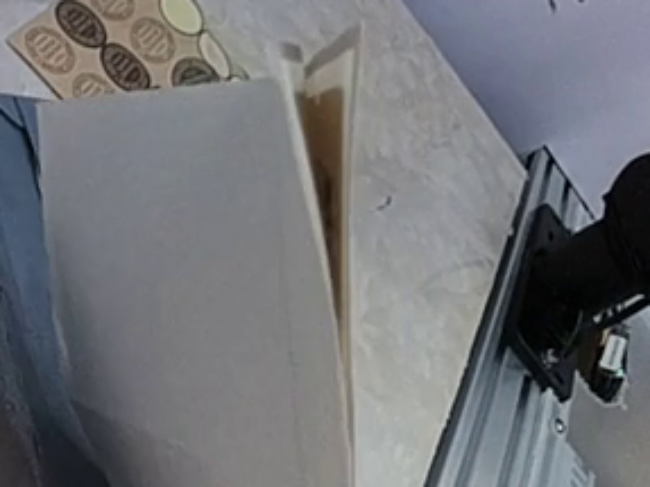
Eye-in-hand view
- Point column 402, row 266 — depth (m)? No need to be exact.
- Around 0.45 metres.
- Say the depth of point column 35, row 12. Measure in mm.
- Around 313 millimetres.
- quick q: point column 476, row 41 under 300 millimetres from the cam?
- No.
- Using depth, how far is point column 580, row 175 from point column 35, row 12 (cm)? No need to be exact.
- Around 58 centimetres.
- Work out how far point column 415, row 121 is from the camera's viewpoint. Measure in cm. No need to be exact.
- Around 56 centimetres.
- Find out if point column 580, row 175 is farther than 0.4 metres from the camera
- Yes.
